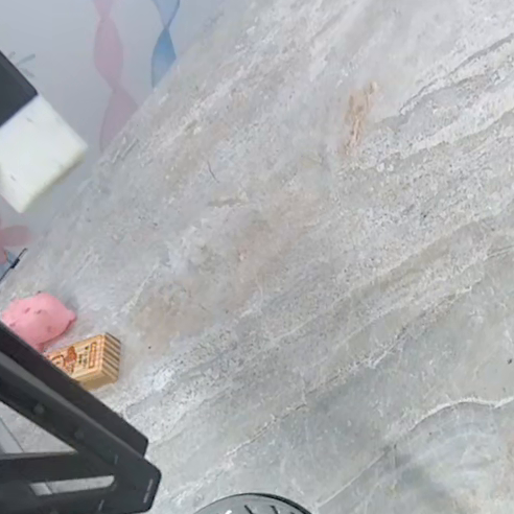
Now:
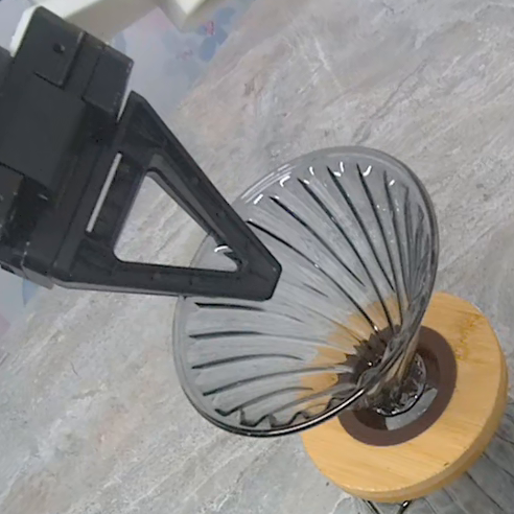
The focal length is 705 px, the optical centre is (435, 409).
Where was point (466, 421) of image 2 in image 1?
out of view
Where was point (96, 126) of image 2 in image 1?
moved
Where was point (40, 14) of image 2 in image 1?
moved
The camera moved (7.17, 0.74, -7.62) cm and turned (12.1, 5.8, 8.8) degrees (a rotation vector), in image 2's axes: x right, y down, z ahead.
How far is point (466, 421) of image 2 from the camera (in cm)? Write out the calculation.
In image 1: out of view, so can't triangulate
Depth by eye: about 30.3 cm
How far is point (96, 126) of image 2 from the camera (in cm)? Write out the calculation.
In image 1: it moved, so can't triangulate
Depth by eye: about 23.1 cm
